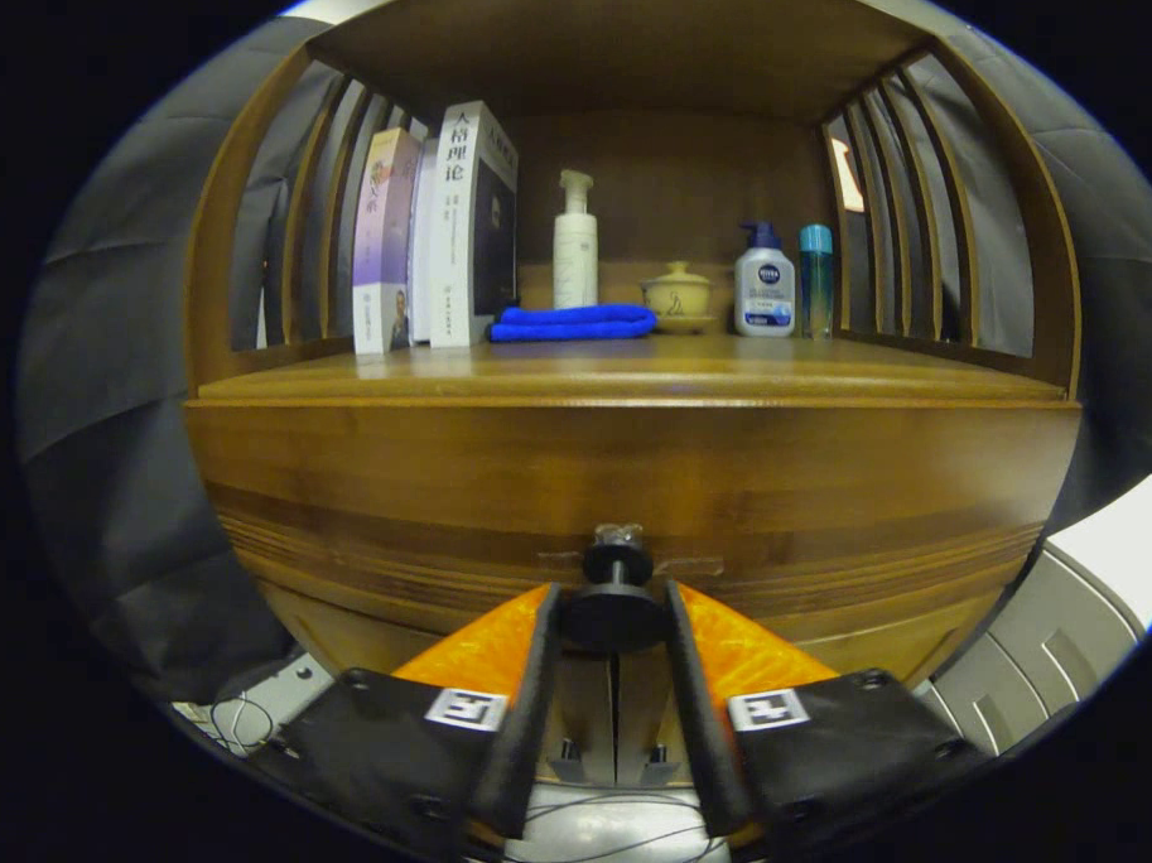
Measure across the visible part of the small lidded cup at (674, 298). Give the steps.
Real size ≈ 6.5 cm
Endpoints: (643, 300), (709, 296)
Size in the image = √((709 - 643)² + (300 - 296)²) = 66 px
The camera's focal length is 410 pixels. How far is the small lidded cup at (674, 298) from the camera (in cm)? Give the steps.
Distance from the camera = focal length · real size / size in the image = 410 · 6.5 / 66 = 40.4 cm
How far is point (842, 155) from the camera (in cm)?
36.2
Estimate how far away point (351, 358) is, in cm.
24.7
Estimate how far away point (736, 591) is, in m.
0.157
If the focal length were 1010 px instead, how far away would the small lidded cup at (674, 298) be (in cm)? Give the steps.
Distance from the camera = focal length · real size / size in the image = 1010 · 6.5 / 66 = 99.5 cm
